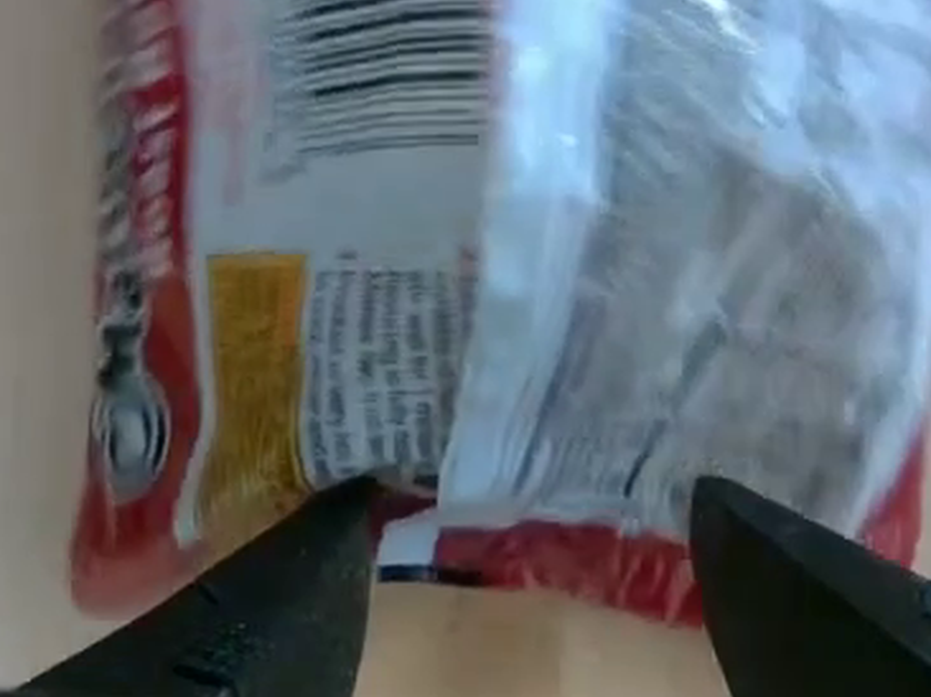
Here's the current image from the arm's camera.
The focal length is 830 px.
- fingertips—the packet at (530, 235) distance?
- Distance from the claw tips to the packet at (530, 235) is estimated at 40 mm.
